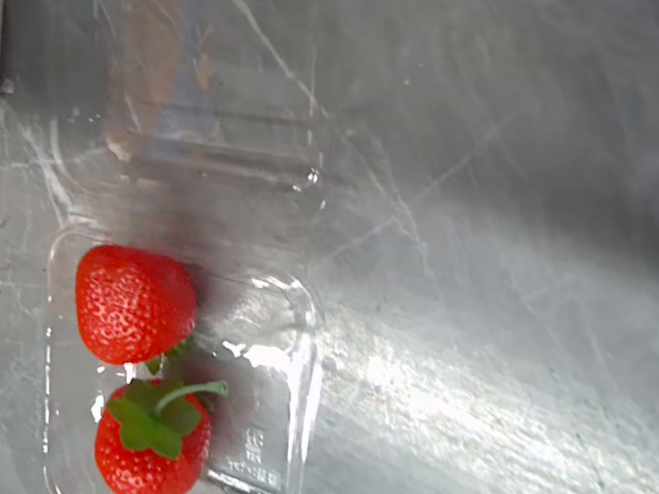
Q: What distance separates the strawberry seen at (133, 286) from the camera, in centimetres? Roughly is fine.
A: ~19 centimetres.
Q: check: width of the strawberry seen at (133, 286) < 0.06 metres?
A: Yes.
